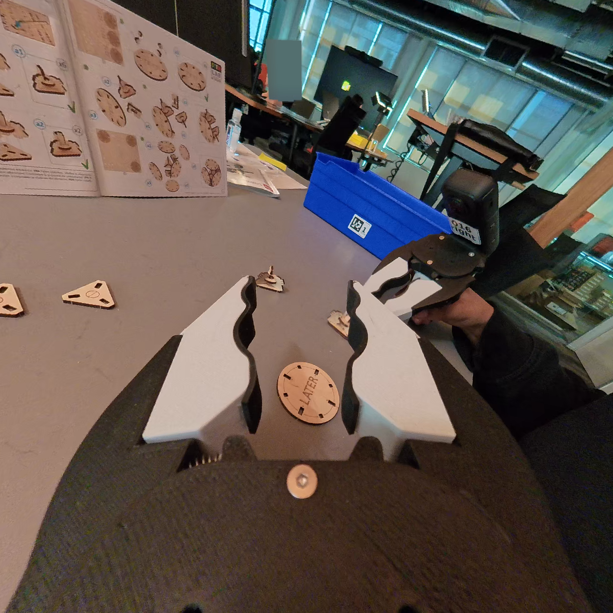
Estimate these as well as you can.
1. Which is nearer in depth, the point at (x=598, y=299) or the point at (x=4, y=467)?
Pretty sure it's the point at (x=4, y=467).
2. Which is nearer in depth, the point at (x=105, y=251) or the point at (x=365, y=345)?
Pretty sure it's the point at (x=365, y=345).
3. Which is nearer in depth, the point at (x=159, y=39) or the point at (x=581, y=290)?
Pretty sure it's the point at (x=159, y=39).
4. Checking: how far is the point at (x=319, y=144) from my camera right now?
2200 mm, roughly.
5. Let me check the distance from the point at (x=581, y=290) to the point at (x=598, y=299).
It's about 218 mm.
